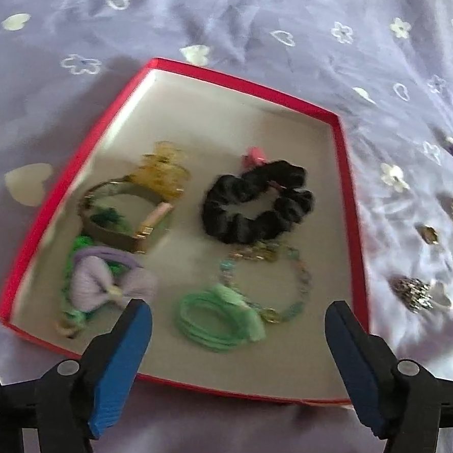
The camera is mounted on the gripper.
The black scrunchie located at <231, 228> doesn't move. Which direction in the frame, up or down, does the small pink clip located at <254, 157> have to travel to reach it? down
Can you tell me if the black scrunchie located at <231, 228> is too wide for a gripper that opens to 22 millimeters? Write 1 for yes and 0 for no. 1
